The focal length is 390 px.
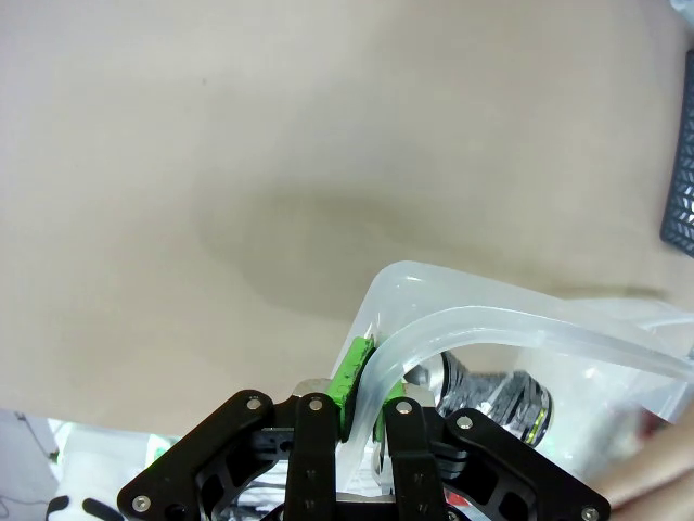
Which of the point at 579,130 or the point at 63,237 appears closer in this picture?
the point at 63,237

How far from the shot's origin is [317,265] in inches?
12.83

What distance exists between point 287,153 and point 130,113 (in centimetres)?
12.7

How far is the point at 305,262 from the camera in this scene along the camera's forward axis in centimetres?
32.2

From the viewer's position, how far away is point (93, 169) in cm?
25.7

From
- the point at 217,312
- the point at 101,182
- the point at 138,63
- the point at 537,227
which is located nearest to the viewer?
the point at 138,63

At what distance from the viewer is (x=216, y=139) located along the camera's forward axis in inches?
10.71

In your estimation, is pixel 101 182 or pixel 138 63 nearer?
pixel 138 63

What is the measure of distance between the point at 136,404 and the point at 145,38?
0.331 meters

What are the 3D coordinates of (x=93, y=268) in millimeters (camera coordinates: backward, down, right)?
(-284, 2, -213)

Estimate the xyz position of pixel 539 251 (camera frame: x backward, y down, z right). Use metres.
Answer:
(-0.371, -0.015, 0.197)

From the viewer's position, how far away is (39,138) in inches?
9.23

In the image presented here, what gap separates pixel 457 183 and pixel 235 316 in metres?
0.222

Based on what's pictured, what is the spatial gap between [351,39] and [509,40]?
0.470 ft

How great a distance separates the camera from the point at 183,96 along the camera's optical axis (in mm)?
255

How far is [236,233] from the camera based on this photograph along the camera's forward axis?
30.2 cm

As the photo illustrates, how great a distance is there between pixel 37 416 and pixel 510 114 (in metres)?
0.578

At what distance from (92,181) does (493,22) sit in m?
0.358

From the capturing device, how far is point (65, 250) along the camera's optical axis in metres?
0.272

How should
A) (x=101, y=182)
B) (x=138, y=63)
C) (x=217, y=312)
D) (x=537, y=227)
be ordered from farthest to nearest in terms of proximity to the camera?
(x=537, y=227), (x=217, y=312), (x=101, y=182), (x=138, y=63)

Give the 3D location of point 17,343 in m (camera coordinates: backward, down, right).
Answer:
(-0.287, 0.077, -0.328)

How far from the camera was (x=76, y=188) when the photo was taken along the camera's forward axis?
258 mm

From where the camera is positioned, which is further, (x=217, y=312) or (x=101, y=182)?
(x=217, y=312)
